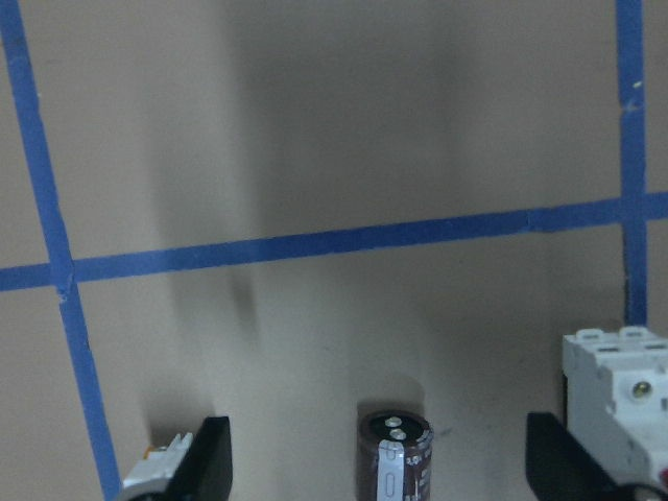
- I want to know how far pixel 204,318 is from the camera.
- about 21.0 cm
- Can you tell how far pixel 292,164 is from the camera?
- about 19.8 cm
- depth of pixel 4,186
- about 20.2 cm
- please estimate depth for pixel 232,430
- about 21.9 cm
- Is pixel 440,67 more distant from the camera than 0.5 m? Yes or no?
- no
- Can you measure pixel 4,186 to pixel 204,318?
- about 10.0 cm
